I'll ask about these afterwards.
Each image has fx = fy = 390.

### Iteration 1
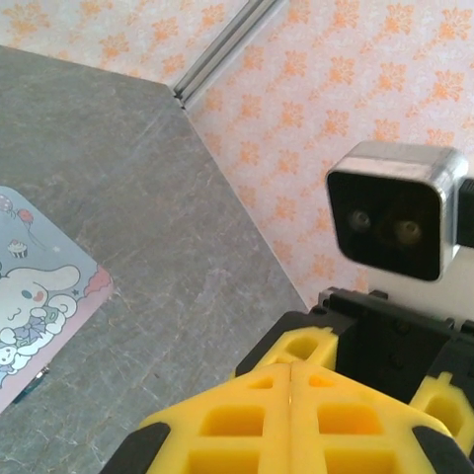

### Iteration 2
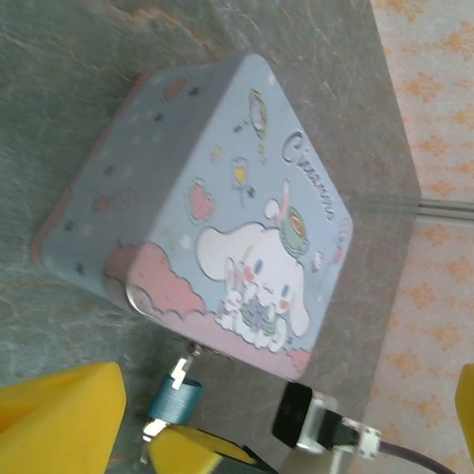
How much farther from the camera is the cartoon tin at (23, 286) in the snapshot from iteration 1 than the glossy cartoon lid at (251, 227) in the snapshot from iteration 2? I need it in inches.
3.9 in

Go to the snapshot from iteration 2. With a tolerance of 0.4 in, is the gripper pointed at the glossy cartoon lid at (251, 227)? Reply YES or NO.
NO

